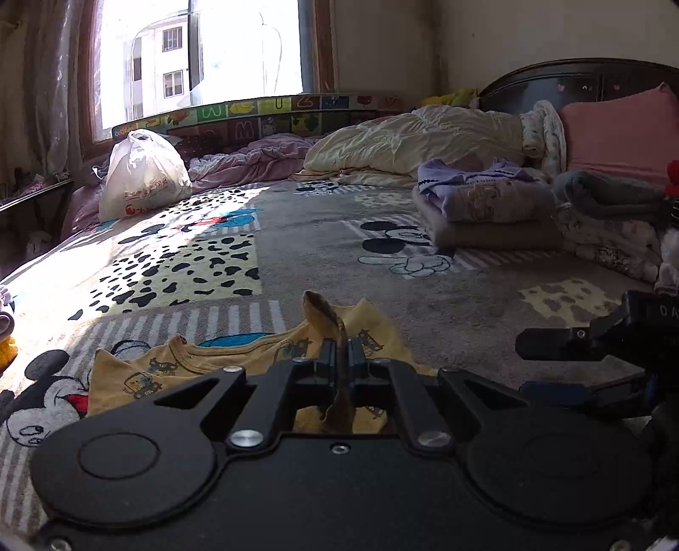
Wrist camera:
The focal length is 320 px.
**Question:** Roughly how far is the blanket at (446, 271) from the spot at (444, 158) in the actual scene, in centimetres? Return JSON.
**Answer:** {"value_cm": 58.6}

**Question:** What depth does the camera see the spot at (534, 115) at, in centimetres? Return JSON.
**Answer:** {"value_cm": 92.5}

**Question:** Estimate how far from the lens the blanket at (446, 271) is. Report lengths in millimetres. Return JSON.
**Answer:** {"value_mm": 417}

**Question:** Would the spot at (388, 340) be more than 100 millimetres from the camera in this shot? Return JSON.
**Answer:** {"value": true}

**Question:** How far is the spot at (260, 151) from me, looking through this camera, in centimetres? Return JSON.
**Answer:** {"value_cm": 127.5}

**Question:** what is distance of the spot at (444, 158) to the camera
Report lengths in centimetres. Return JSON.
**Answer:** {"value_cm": 86.4}

